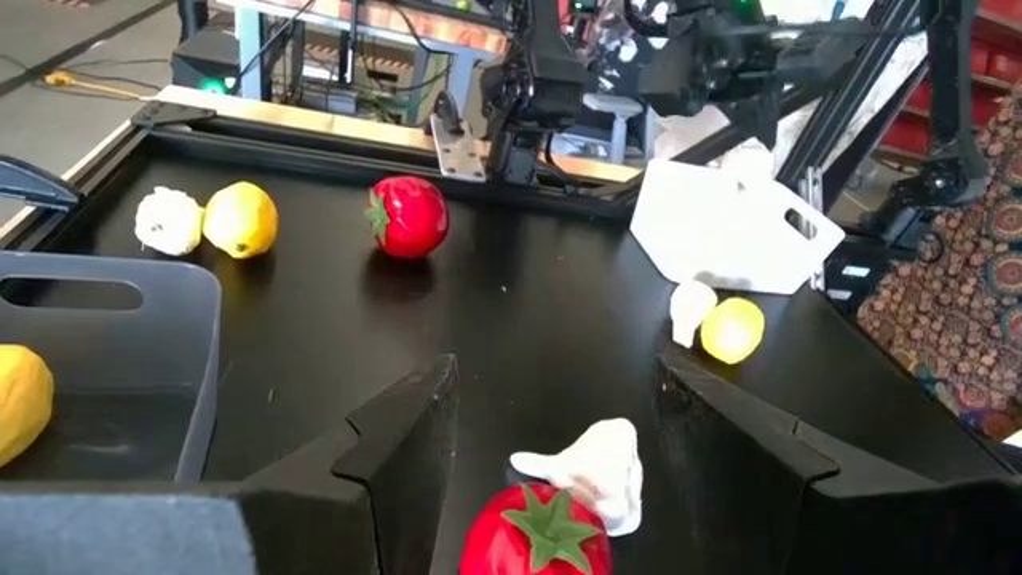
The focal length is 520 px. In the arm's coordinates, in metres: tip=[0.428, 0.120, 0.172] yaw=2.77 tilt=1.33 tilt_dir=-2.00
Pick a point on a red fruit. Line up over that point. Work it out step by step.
Red fruit: at (543, 529)
Spot straight below the gripper: below the picture
Offset right in the picture ≈ 0.025 m
Offset up in the picture ≈ 0.038 m
Picture right, in the arm's axes = (cos(yaw), sin(yaw)) = (cos(2.77), sin(2.77)) = (-0.932, 0.363)
Picture up, in the arm's axes = (-sin(yaw), cos(yaw)) = (-0.363, -0.932)
Move = offset right × picture right + offset up × picture up = 0.025 × (-0.932, 0.363) + 0.038 × (-0.363, -0.932) = (-0.037, -0.026) m
Goal = tip + move = (0.428, 0.120) + (-0.037, -0.026) = (0.391, 0.094) m
Distance to move = √((-0.037)² + (-0.026)²) = 0.045 m
Lined up to begin with (within 0.02 m)? 0.045 ≥ 0.02, so no
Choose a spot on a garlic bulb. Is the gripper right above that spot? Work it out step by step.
Garlic bulb: at (596, 468)
Spot straight below the gripper: below the picture
Offset right in the picture ≈ 0.060 m
Offset up in the picture ≈ 0.088 m
Picture right, in the arm's axes = (cos(yaw), sin(yaw)) = (cos(2.77), sin(2.77)) = (-0.932, 0.363)
Picture up, in the arm's axes = (-sin(yaw), cos(yaw)) = (-0.363, -0.932)
Move = offset right × picture right + offset up × picture up = 0.060 × (-0.932, 0.363) + 0.088 × (-0.363, -0.932) = (-0.088, -0.060) m
Goal = tip + move = (0.428, 0.120) + (-0.088, -0.060) = (0.340, 0.060) m
Distance to move = √((-0.088)² + (-0.060)²) = 0.107 m
Lined up (within 0.02 m)? 0.107 ≥ 0.02, so no
